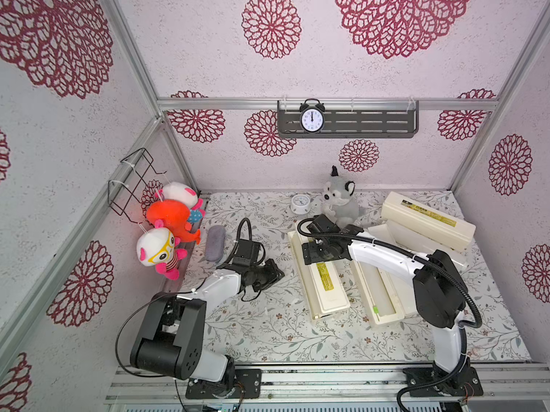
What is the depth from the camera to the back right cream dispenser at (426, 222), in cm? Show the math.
Edge pixels: (420, 236), (432, 208)
Physical size ~ 11.7 cm
Apparent size = sqrt((432 - 420)**2 + (236 - 208)**2) = 30 px
Focal length ~ 270 px
Distance = focal length * physical size / apparent size = 270 * 11.7 / 30 = 105.3 cm
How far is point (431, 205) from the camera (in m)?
1.200
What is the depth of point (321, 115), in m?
0.909
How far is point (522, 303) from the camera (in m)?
0.880
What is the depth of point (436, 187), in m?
1.278
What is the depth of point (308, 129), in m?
0.924
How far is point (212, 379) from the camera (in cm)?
62.0
